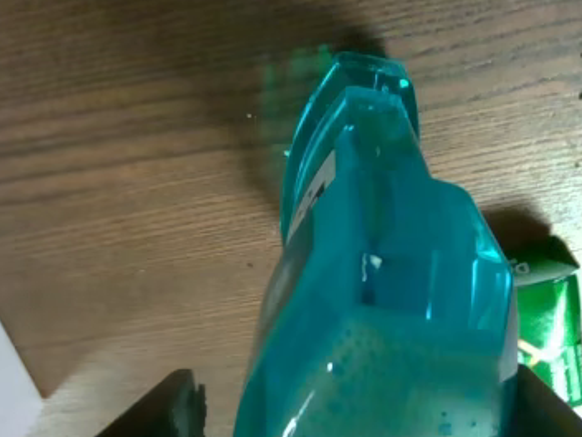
- The point at (215, 166) — depth in m?
- 0.198 meters
- Estimate the camera's range to the point at (291, 70). In m, please.
- 0.179 meters
- Which of these two is further from the camera: the point at (460, 7), the point at (354, 379)?
- the point at (460, 7)
- Straight-line distance, the point at (460, 7) to the point at (215, 166) in m?
- 0.100 meters
- Estimate depth: the point at (80, 37). In m, please.
- 0.180 meters
- How far is the point at (291, 70) away from the point at (546, 164) in m?
- 0.097 meters
- How far is the point at (412, 33) away from the point at (354, 379) in m?
- 0.135 meters
- Looking at this photo, what's the depth of the point at (546, 164) in m?
- 0.187 meters
